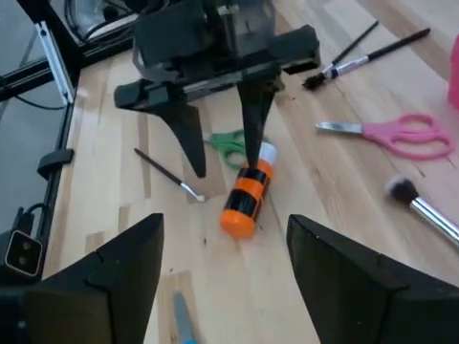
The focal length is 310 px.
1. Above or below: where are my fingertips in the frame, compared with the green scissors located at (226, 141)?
Below.
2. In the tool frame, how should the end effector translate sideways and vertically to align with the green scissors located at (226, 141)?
0.025 metres to the right and 0.042 metres down.
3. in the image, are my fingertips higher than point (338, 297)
Yes.
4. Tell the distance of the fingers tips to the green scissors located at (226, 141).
Approx. 0.280 metres.
